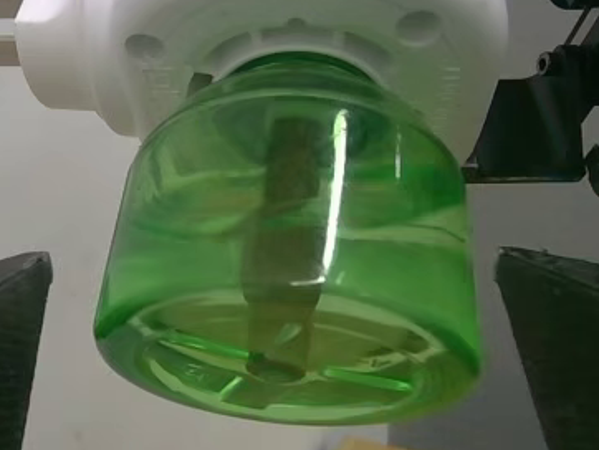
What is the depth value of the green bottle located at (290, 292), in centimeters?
6.7 cm, roughly.
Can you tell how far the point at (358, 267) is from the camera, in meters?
I'd estimate 0.068 m.
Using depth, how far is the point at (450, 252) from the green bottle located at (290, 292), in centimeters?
Close to 2.0 cm.
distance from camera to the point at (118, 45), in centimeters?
Maybe 8.3 cm.
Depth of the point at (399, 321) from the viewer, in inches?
2.7 in, roughly.
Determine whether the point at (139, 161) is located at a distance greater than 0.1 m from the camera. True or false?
False.
